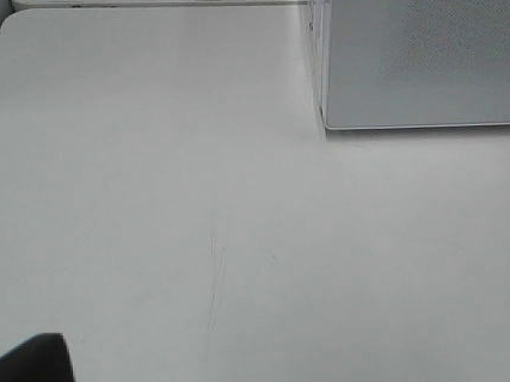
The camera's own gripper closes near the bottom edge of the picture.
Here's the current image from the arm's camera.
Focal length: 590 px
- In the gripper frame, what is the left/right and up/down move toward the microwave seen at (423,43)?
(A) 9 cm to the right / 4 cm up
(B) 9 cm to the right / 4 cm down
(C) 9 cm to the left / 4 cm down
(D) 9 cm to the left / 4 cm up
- (A)
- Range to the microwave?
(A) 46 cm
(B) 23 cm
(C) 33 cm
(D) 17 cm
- (A)
